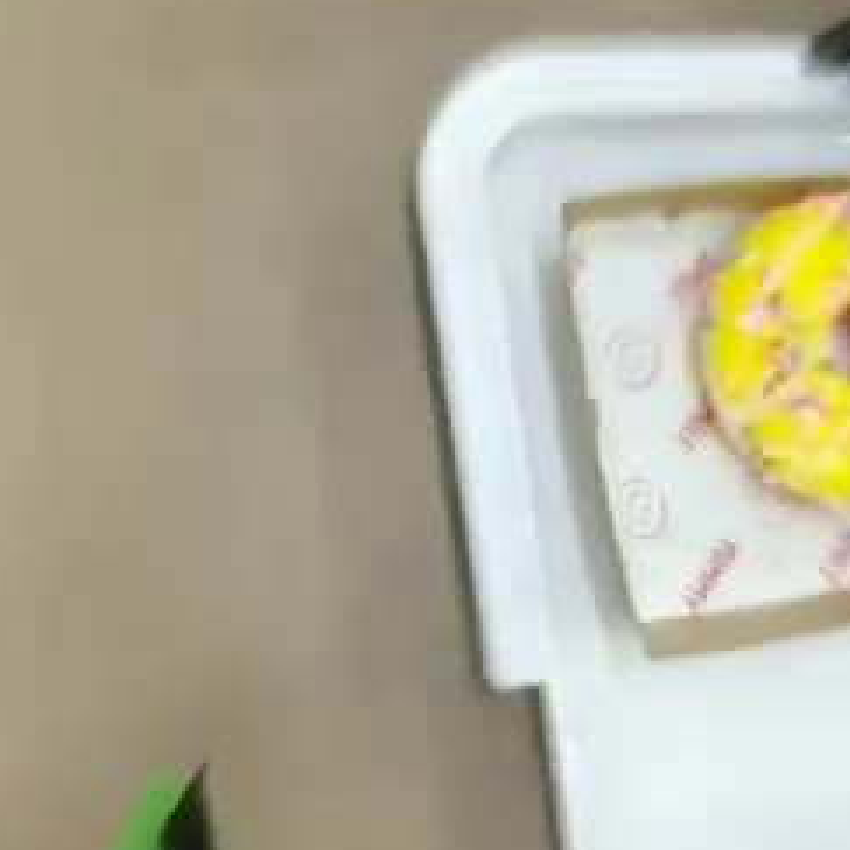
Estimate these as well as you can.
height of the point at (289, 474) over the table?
It's 0.0cm up.

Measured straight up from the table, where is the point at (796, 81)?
It's 2.7cm up.

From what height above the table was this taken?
The camera is at 35.4cm.

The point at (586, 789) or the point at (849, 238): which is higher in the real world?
The point at (849, 238) is higher.

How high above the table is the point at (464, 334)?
It's 2.8cm up.

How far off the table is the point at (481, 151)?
Its height is 2.7cm.

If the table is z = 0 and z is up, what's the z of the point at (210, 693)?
Its height is 0.0cm.

